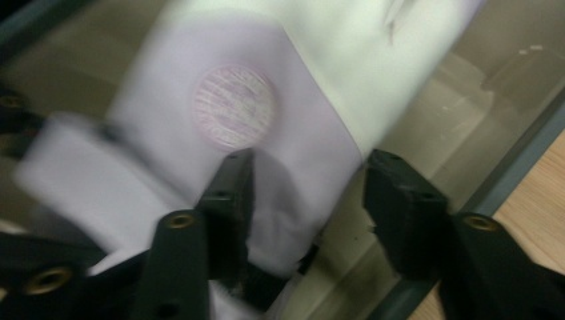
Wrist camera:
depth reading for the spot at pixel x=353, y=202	16.8 centimetres
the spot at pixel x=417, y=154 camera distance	17.4 centimetres
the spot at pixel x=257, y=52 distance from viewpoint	10.4 centimetres
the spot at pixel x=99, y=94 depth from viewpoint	17.4 centimetres
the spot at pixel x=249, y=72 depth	10.4 centimetres
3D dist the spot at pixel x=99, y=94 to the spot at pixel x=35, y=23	4.5 centimetres
